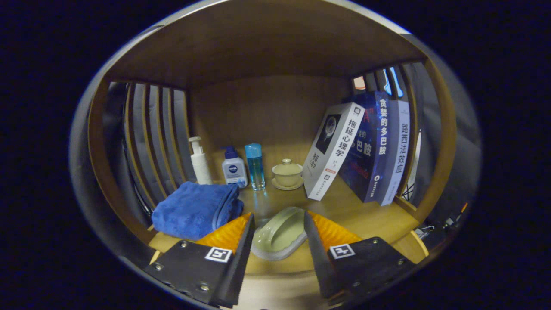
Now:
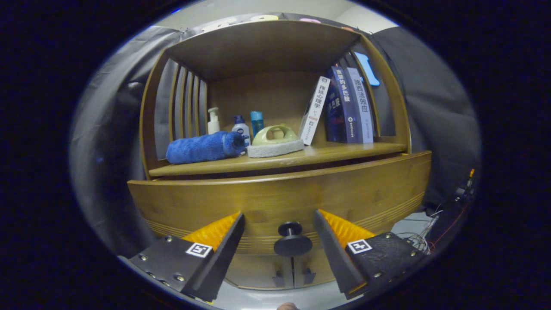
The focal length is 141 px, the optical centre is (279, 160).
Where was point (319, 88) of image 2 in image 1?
[348, 124]
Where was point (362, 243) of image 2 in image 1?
on the gripper
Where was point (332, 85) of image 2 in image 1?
[366, 118]
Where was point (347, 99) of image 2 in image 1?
[382, 151]
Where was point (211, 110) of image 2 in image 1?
[193, 139]
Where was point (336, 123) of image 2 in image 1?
[356, 169]
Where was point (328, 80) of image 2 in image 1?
[362, 110]
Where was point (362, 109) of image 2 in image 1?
[396, 169]
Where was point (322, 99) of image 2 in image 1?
[348, 143]
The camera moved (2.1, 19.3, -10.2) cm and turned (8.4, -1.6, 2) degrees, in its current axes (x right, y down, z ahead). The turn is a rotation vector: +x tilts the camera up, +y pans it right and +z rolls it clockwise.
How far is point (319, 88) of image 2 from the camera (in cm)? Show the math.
In image 1: (348, 124)
Lens distortion: too large to triangulate
Depth: about 35.1 cm
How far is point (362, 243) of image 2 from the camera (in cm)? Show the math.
In image 1: it moves with the camera, so can't triangulate
Depth: about 6.4 cm
